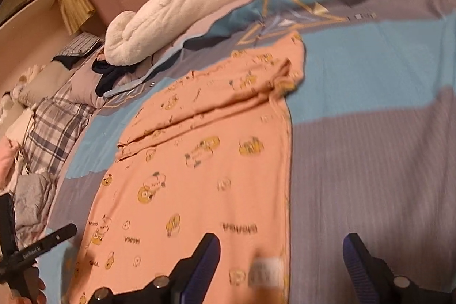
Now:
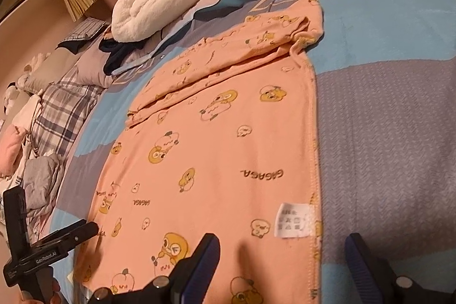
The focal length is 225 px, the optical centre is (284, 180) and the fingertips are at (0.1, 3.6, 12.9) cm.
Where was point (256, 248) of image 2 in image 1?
[233, 294]
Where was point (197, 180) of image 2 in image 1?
[182, 227]
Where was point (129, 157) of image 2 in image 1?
[119, 192]
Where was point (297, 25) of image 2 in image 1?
[278, 69]
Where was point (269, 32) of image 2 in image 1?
[252, 73]
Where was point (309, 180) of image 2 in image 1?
[280, 237]
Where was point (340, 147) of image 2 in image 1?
[309, 205]
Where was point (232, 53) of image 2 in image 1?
[216, 95]
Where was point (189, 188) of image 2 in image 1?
[176, 234]
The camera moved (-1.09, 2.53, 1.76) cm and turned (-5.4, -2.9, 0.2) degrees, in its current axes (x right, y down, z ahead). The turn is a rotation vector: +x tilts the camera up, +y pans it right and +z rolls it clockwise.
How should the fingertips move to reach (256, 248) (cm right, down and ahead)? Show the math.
In image 1: (233, 294)
Lens distortion: too large to triangulate
Depth by eye ≈ 13.2 cm
Right of the camera ≈ -1.8 cm
Down from the camera ≈ 4.2 cm
Offset = (right, down, depth) - fingertips = (-1.8, 4.2, 13.2) - (0.1, 3.6, 12.9) = (-1.9, 0.6, 0.3) cm
Between the fingers? yes
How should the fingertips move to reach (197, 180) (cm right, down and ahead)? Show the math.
In image 1: (182, 227)
Lens distortion: too large to triangulate
Depth by eye ≈ 17.7 cm
Right of the camera ≈ -7.3 cm
Down from the camera ≈ 0.0 cm
Offset = (right, down, depth) - fingertips = (-7.3, 0.0, 17.7) - (0.1, 3.6, 12.9) = (-7.4, -3.6, 4.8) cm
Between the fingers? no
